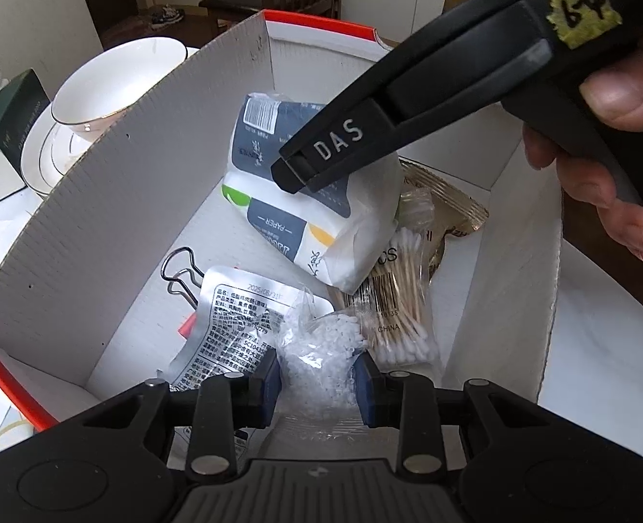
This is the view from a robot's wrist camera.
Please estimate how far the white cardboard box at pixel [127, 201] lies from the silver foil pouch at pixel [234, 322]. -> The white cardboard box at pixel [127, 201] and the silver foil pouch at pixel [234, 322] sit about 9.5 cm from each other.
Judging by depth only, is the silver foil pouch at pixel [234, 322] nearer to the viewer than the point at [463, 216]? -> yes
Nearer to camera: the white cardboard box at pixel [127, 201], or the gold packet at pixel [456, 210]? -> In the depth comparison of the white cardboard box at pixel [127, 201] and the gold packet at pixel [456, 210], the closer one is the white cardboard box.
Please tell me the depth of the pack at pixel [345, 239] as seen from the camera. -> The pack at pixel [345, 239] appears at a camera distance of 15.2 cm.
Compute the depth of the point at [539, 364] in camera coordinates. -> The depth of the point at [539, 364] is 9.9 cm.
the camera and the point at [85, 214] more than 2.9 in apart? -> yes
